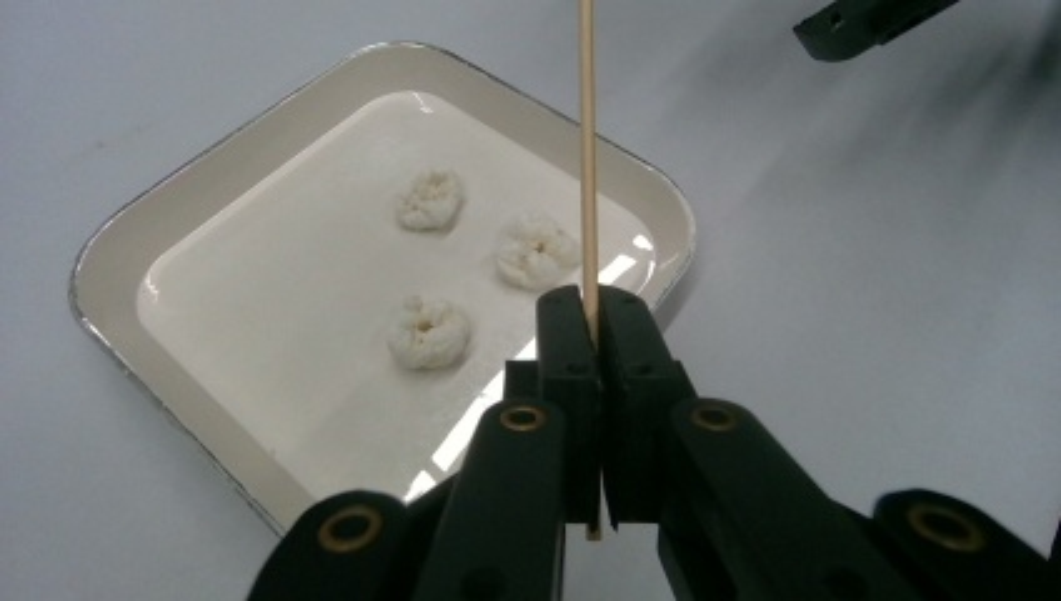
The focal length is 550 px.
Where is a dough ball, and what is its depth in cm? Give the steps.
Pixel: (429, 334)
Endpoints: (394, 333), (469, 333)
Apparent span = 469 - 394 = 75 px
Real span ≈ 2.2 cm
Depth = focal length · real span / apparent span = 550 · 2.2 / 75 = 16.1 cm
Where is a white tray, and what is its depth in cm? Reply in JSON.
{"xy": [161, 214], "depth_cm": 17.8}
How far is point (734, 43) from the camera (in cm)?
24.2
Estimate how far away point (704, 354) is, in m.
0.169
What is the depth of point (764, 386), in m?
0.164
